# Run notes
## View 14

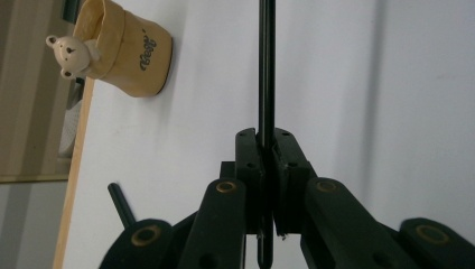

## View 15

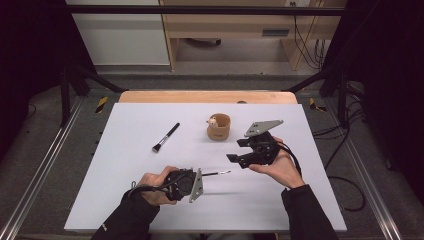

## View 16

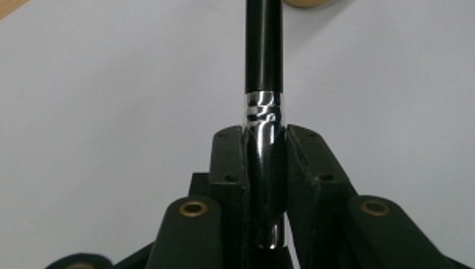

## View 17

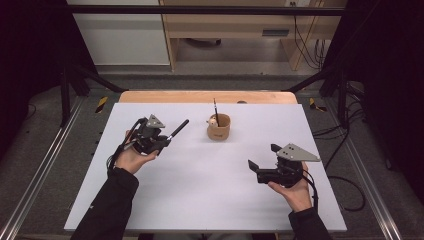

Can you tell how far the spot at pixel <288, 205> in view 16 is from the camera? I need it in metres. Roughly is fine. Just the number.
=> 0.09
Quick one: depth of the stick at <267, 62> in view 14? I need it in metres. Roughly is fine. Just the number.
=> 0.09
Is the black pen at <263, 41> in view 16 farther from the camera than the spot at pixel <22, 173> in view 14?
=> No
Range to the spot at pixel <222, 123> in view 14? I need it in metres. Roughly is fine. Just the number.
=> 0.22
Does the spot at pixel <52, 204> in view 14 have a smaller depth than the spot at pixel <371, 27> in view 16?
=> No
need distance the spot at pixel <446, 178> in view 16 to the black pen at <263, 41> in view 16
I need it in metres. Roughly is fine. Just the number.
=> 0.17
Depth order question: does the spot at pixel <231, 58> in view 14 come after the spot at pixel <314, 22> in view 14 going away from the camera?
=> Yes
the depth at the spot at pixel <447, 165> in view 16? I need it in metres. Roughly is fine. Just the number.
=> 0.21
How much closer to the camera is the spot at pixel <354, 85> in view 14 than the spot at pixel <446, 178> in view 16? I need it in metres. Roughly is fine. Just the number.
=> 0.05
